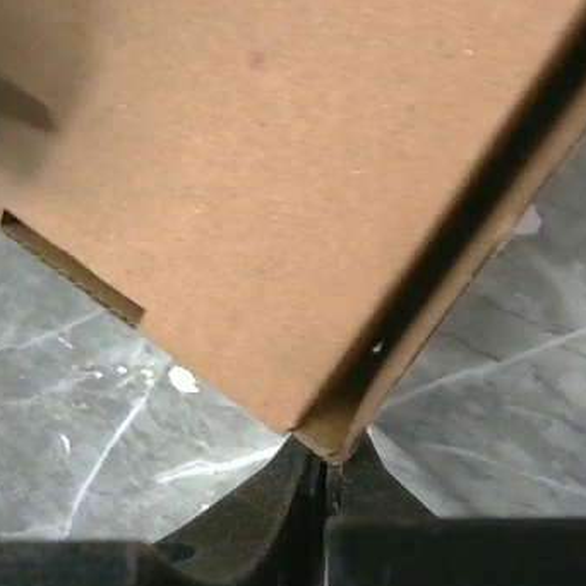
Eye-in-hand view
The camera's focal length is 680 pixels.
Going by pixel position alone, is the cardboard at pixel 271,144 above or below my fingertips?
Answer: above
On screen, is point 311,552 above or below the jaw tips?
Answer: below
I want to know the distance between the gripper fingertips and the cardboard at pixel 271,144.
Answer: 7.2 cm
